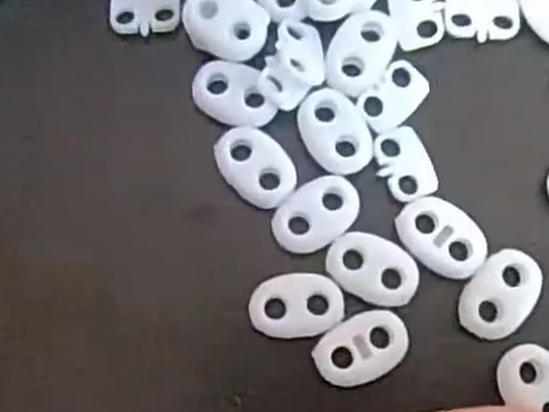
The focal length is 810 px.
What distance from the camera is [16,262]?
0.231 m

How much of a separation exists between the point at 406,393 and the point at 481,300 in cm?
2.9

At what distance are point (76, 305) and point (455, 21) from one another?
13.3cm

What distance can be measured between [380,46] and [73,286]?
0.113m

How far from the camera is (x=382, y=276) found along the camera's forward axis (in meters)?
0.200

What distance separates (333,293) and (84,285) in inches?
3.34

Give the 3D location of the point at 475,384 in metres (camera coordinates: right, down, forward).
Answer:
(0.047, 0.042, 0.195)

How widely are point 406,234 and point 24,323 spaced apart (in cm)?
11.3

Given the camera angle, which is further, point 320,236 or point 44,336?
point 44,336

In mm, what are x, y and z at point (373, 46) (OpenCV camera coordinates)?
(25, -40, 211)

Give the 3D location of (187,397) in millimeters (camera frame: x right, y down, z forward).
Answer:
(-28, 61, 255)

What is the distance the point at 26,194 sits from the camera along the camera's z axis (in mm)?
233

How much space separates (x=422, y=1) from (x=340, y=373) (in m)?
0.097

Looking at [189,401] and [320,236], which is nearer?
[320,236]

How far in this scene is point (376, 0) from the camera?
21.5 cm

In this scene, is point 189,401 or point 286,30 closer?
point 286,30

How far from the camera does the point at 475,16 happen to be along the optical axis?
0.703 ft

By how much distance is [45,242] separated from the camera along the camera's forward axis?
23.7cm

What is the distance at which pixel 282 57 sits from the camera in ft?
0.678

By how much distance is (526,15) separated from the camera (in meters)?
0.213

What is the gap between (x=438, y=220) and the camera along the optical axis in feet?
0.659
